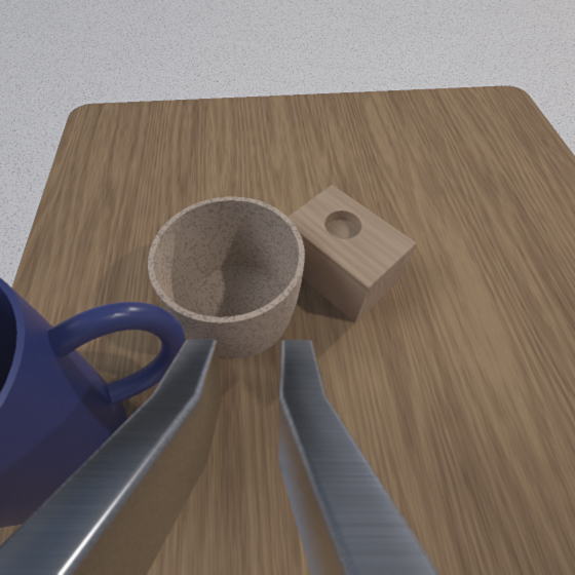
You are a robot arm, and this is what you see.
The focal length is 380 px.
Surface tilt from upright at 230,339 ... 4 degrees
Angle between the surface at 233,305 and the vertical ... 90 degrees
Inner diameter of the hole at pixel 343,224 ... 20 mm
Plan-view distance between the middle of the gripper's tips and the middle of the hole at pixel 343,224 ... 108 mm
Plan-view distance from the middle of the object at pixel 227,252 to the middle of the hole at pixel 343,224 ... 66 mm
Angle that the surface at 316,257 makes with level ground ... 90 degrees
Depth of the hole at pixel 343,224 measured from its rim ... 8 mm
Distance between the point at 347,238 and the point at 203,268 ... 85 mm
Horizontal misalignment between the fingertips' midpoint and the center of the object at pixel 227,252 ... 71 mm
